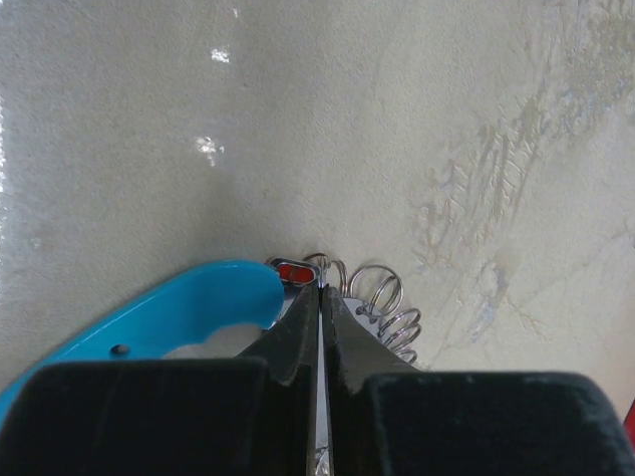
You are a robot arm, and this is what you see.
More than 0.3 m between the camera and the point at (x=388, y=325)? No.
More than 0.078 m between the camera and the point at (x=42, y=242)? Yes.
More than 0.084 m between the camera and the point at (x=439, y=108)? Yes.
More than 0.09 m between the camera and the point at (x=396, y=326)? Yes.
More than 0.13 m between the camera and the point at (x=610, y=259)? Yes.
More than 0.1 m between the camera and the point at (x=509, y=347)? Yes.
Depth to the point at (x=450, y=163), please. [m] 0.177 m.
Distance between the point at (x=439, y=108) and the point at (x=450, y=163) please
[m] 0.025 m.
